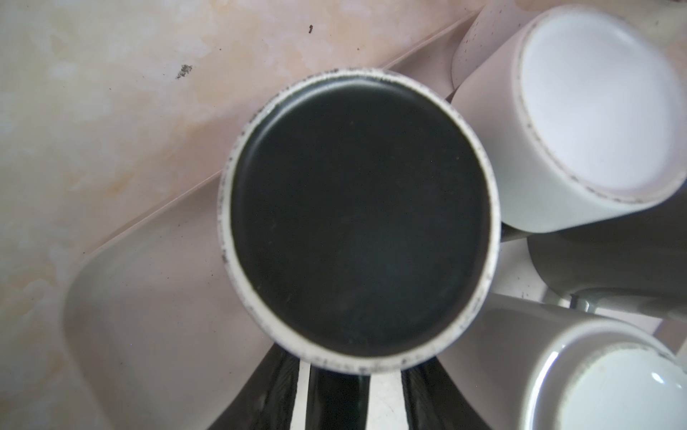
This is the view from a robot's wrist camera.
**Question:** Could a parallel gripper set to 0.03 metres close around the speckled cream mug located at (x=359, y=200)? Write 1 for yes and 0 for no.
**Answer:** 0

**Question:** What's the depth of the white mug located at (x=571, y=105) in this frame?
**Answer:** It's 7.7 centimetres away.

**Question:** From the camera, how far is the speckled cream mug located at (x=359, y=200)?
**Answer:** The depth is 6.8 centimetres.

